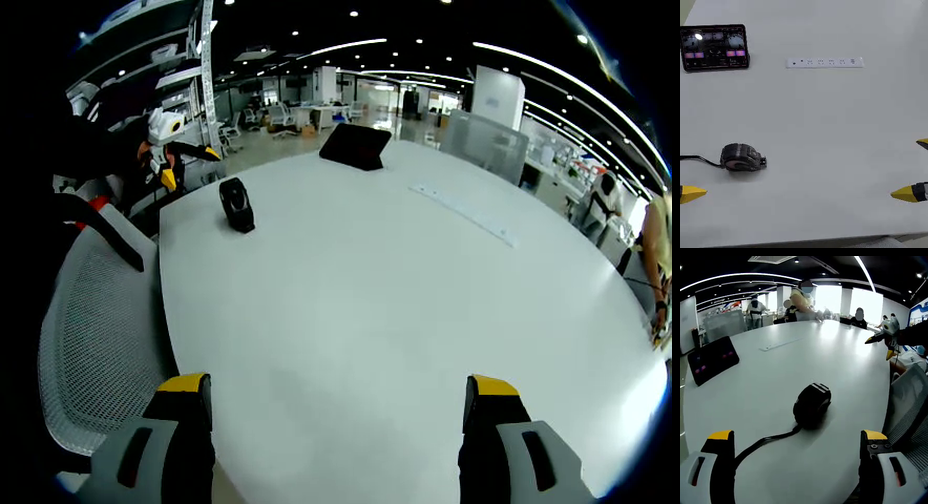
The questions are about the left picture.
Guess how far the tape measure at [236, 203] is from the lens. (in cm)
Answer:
36.8 centimeters or so.
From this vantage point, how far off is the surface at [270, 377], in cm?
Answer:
It's about 19.3 centimeters away.
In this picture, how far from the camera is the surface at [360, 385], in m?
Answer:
0.189 meters or so.
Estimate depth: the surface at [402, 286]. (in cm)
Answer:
It's 27.9 centimeters away.
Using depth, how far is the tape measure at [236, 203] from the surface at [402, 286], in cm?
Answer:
Around 32.1 centimeters, point to point.
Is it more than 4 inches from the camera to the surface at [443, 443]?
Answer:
Yep.
